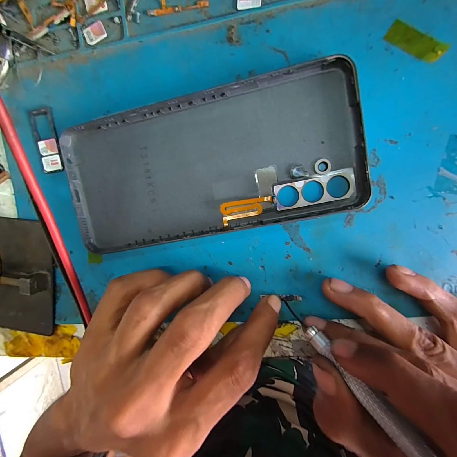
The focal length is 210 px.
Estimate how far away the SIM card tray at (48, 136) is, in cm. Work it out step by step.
Opposite edges: (38, 108), (54, 172)
True size ≈ 4.1 cm
Size in the image = √((54 − 38)² + (172 − 108)²) = 66 px
Depth = focal length × true size ÷ size in the image = 210 × 4.1 ÷ 66 = 13.0 cm
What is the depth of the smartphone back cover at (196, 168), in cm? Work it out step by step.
Opposite edges: (69, 187), (364, 129)
True size ≈ 16.8 cm
Size in the image = √((364 − 69)² + (187 − 129)²) = 301 px
Depth = focal length × true size ÷ size in the image = 210 × 16.8 ÷ 301 = 11.7 cm
